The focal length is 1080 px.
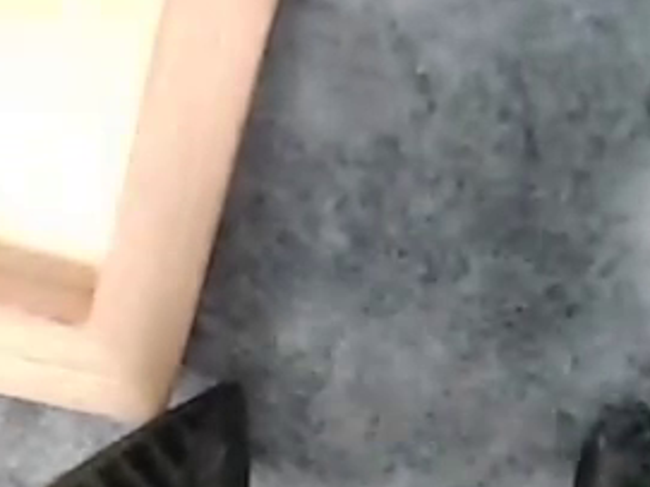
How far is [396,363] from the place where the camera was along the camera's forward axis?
0.116 meters

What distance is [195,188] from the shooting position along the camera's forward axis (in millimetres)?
101

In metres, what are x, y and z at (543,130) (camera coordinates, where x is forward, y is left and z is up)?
(0.107, -0.022, 0.011)

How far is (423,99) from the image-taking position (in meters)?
0.106

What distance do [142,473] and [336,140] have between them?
0.126 feet

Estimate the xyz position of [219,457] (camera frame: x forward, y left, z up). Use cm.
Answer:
(11.0, 1.1, -2.2)

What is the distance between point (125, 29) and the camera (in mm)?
103

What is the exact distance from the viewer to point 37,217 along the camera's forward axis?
0.359 feet

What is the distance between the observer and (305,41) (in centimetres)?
10.4

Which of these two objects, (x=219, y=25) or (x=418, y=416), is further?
(x=418, y=416)

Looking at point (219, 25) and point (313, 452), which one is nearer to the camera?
point (219, 25)

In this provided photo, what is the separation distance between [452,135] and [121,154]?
33 mm

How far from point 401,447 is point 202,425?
0.90 inches

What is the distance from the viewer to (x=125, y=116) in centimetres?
10.6

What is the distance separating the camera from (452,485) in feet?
0.397

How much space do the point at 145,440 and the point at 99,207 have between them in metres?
0.024

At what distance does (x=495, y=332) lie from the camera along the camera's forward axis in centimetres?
11.4

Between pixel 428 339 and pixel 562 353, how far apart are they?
14 mm

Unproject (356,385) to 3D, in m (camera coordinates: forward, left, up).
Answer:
(0.117, -0.003, -0.015)

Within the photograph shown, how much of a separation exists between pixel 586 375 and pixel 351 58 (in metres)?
0.042
